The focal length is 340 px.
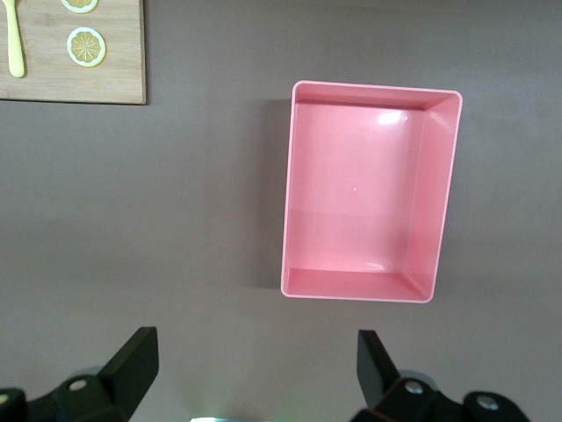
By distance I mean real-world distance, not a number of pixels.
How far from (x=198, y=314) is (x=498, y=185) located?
59.1 cm

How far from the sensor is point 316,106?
56.7 cm

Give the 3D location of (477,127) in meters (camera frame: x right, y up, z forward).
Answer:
(0.331, 0.145, 0.575)

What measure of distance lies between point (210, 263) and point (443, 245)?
1.399ft

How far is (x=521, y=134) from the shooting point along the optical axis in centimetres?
57.8

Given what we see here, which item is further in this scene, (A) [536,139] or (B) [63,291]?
(B) [63,291]

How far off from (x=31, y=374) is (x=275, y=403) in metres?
0.485

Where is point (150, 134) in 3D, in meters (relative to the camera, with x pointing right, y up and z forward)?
(-0.225, 0.132, 0.576)

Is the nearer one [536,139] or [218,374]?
[536,139]

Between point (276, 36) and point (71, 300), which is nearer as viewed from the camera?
point (276, 36)

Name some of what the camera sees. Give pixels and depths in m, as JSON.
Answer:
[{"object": "bin", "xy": [356, 286], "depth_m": 0.566}]

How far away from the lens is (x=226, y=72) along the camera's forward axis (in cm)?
55.7

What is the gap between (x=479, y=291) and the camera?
2.078 feet

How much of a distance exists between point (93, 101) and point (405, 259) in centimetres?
60.4

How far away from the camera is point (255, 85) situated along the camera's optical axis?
0.561 m

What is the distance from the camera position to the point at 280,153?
1.913 feet

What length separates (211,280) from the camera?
62.7cm

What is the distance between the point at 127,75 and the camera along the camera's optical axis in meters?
0.548
